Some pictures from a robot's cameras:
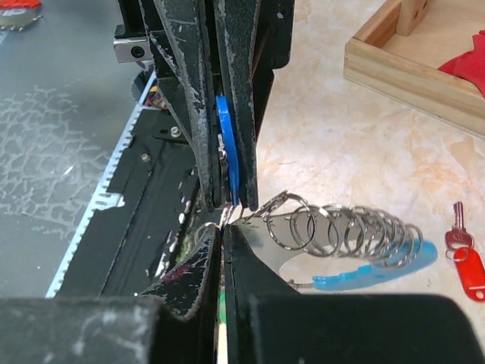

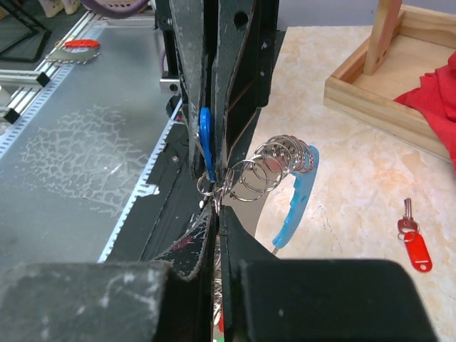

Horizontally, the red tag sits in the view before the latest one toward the right.
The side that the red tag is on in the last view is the right.
